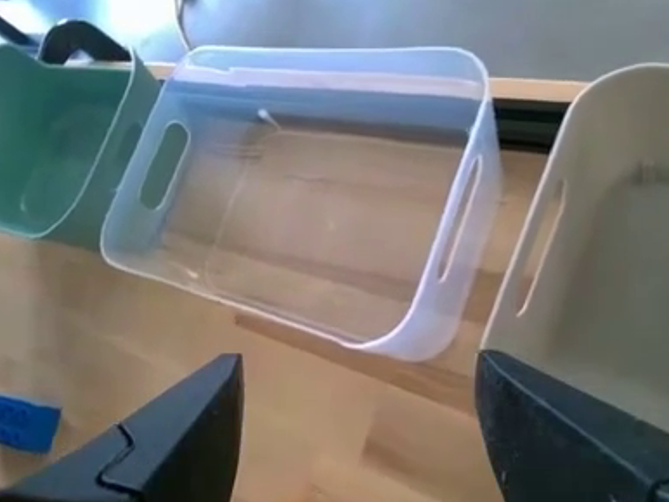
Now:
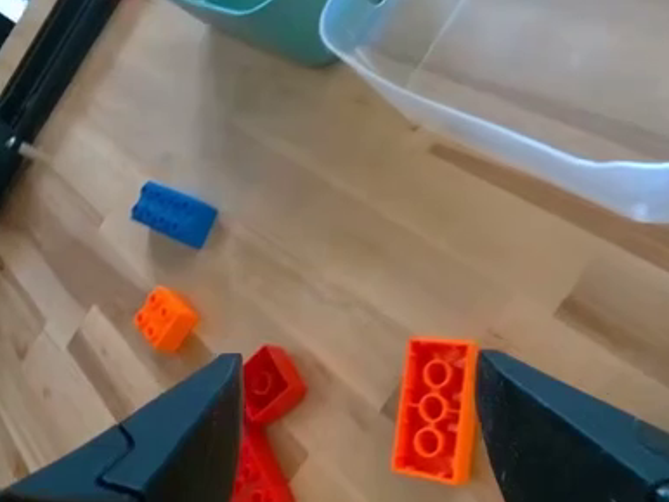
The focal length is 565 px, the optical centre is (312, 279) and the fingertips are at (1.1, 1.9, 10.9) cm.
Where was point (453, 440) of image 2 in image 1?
out of view
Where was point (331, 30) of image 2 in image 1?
[113, 245]
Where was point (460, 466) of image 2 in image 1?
out of view
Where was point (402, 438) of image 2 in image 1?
out of view
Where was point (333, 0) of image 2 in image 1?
[110, 218]
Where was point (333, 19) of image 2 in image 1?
[113, 235]
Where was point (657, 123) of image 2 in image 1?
[403, 272]
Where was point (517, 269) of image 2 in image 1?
[321, 421]
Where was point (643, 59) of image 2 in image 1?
[382, 218]
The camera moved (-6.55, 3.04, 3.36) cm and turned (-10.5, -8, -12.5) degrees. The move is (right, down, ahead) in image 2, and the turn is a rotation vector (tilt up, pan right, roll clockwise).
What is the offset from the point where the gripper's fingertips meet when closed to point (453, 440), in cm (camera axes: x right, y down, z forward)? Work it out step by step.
In image 1: out of view, so can't triangulate
Depth by eye ≈ 26.4 cm
Right of the camera = (x - centre x) × depth / focal length = (453 - 312) × 26.4 / 565 = 6.6 cm
Down from the camera = (y - centre y) × depth / focal length = (440 - 279) × 26.4 / 565 = 7.5 cm
From the fingertips = (right, down, depth) - fingertips = (6.6, 7.5, 26.4) - (1.1, 1.9, 10.9) = (5.5, 5.6, 15.5) cm
If I closed now, would that point be between the fingertips? no
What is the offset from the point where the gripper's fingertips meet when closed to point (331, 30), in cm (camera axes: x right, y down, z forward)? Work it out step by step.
In image 1: (113, 245)
Lens distortion: small
Without the rotation = (113, 245) rotated by (10.5, 8, 12.5) degrees = (216, 108)
Disparity in x = 216 - 331 = -115 px
Pixels from centre = 216 - 312 = -96 px
Depth = (focal length × move right - pixels from centre × move ahead) / disparity = (565 × (-6.55) - (-96) × 3.36) / (-115) = (-3700.75 - (-322.56)) / (-115) = -3378.19 / (-115) = 29.4 cm
Right of the camera = (x - centre x) × depth / focal length = (331 - 312) × 29.4 / 565 = 1.0 cm
Down from the camera = (y - centre y) × depth / focal length = (30 - 279) × 29.4 / 565 = -13.0 cm
From the fingertips = (right, down, depth) - fingertips = (1.0, -13.0, 29.4) - (1.1, 1.9, 10.9) = (-0.1, -14.9, 18.5) cm
If I closed now, would that point be between the fingertips? no
